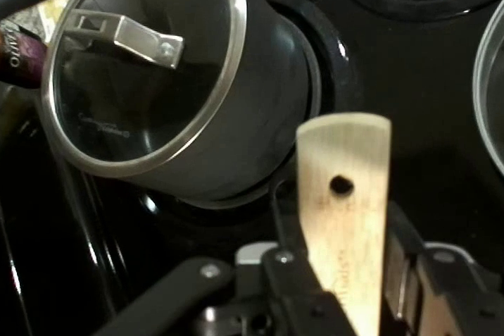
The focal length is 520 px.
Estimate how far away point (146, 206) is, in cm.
48.4
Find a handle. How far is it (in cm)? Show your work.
Pixel: (102, 26)
Opposite edges: (68, 16), (181, 53)
Size in pixels = sqrt((181 - 68)^2 + (53 - 16)^2) = 119 px
True size ≈ 7.7 cm
Distance = focal length * true size / size in pixels = 520 * 7.7 / 119 = 33.6 cm
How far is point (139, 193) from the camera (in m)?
0.490
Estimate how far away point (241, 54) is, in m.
0.308
